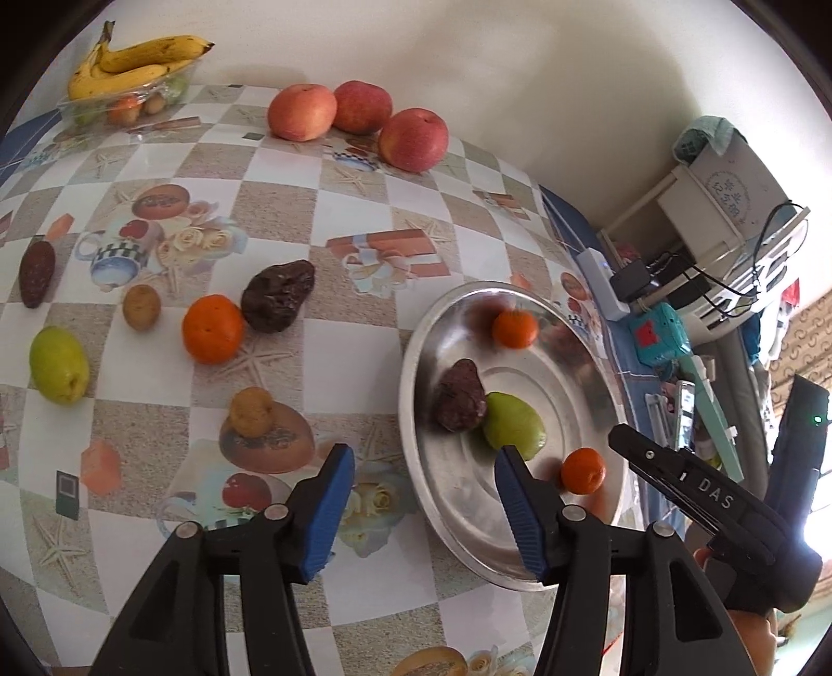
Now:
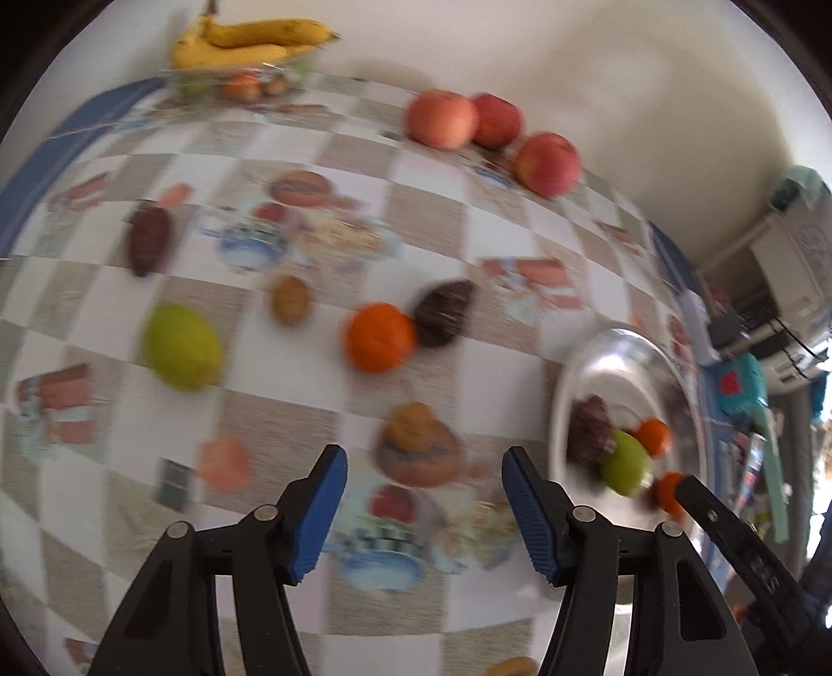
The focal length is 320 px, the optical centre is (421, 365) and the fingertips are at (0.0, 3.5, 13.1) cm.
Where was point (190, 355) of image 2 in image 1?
[60, 371]
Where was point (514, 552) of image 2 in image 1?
[390, 535]
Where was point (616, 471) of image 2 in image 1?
[501, 435]
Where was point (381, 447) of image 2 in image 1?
[226, 436]
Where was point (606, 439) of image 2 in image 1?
[476, 402]
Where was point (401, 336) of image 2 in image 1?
[230, 324]
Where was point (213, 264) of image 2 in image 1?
[87, 286]
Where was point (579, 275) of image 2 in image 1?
[446, 242]
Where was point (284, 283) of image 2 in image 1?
[131, 293]
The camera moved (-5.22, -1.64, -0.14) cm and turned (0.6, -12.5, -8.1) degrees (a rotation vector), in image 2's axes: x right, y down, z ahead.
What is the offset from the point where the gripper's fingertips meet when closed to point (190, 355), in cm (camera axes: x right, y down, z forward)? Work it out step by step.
In image 1: (60, 371)
Lens distortion: too large to triangulate
Estimated depth ≈ 11.7 cm
Right of the camera ≈ -10.4 cm
Down from the camera ≈ -0.5 cm
Offset = (right, down, depth) - fingertips = (-10.4, -0.5, 11.7) - (0.0, 3.5, 13.1) = (-10.4, -4.0, -1.4) cm
Between the fingers? no
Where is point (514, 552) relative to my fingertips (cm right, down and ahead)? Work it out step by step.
In image 1: (390, 535)
Lens distortion: too large to triangulate
Estimated depth ≈ 16.8 cm
Right of the camera ≈ 5.8 cm
Down from the camera ≈ 11.6 cm
Offset = (right, down, depth) - fingertips = (5.8, 11.6, 16.8) - (0.0, 3.5, 13.1) = (5.8, 8.1, 3.7) cm
Between the fingers? no
